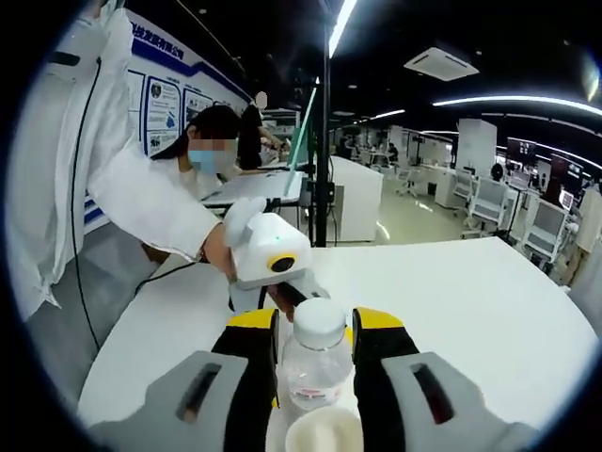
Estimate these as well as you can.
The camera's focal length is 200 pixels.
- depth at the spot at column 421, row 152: 4.72 meters
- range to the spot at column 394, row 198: 3.92 meters
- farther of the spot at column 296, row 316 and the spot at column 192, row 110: The spot at column 192, row 110
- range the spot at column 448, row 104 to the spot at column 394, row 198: 3.02 meters
